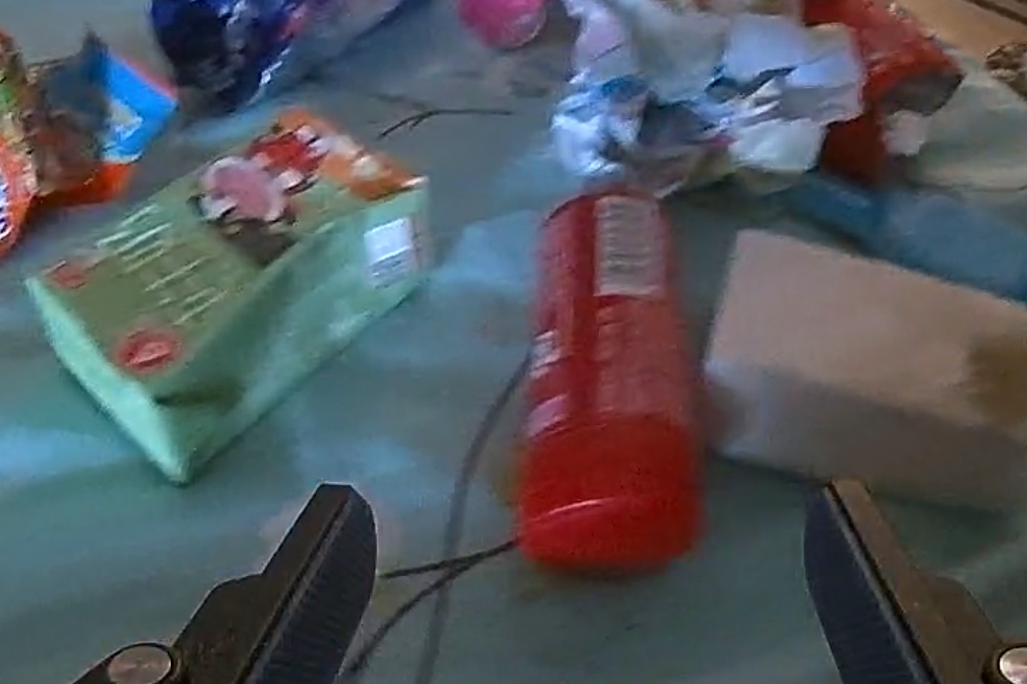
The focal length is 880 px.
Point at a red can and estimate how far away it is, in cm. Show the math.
Pixel: (603, 386)
Edges: (528, 380), (700, 383)
Size in pixels = √((700 - 528)² + (383 - 380)²) = 172 px
True size ≈ 3.4 cm
Distance from the camera = focal length · true size / size in pixels = 880 · 3.4 / 172 = 17.4 cm
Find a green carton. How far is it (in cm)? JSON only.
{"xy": [233, 286], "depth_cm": 17.2}
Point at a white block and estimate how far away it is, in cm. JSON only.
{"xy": [874, 393], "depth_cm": 17.0}
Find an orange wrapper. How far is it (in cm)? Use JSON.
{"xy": [6, 165], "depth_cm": 19.7}
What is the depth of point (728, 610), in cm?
16.1
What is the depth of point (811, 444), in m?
0.180
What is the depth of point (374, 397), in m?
0.190
